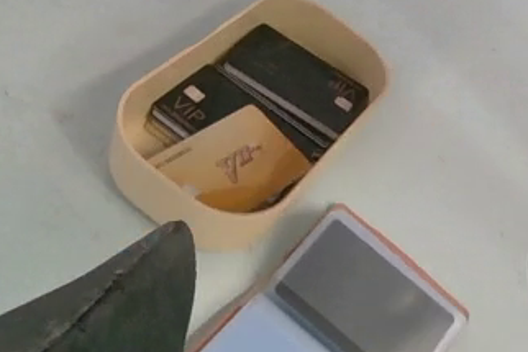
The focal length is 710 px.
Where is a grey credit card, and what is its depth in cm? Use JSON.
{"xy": [343, 288], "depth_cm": 37.4}
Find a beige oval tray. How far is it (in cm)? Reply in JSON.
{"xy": [223, 230], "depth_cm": 35.3}
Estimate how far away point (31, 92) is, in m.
0.388
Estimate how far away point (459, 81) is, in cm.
56.9
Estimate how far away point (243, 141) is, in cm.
41.1
